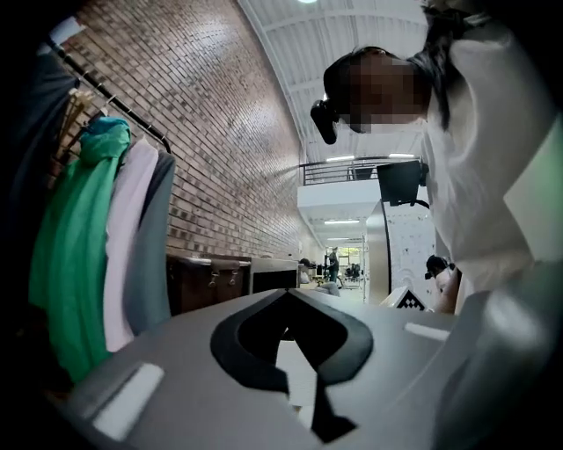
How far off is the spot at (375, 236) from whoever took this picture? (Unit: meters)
1.62m

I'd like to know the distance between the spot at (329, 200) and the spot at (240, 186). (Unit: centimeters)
234cm

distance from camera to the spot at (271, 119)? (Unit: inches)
78in

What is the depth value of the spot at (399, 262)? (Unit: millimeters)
1655mm

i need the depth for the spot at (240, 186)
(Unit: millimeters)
1271mm

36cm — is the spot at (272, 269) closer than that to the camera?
nope

